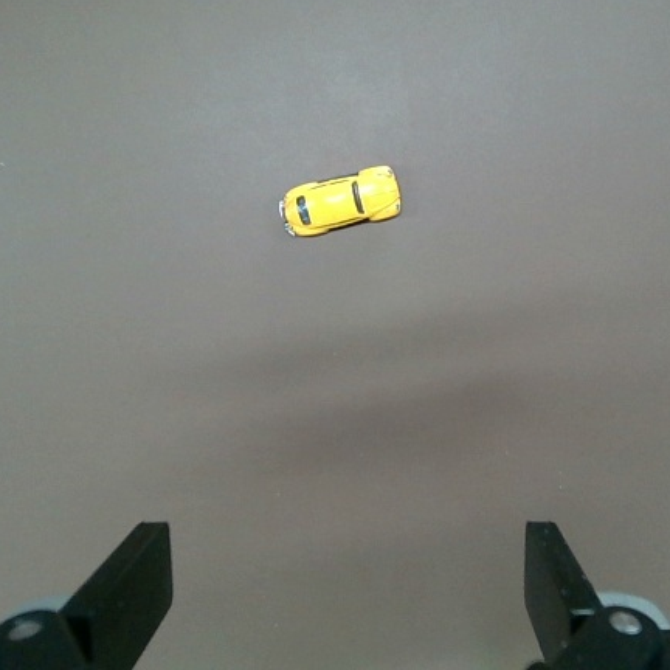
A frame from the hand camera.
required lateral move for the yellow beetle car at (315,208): left
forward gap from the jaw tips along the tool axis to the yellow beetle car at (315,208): 386 mm
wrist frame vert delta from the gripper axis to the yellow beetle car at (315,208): up by 115 mm
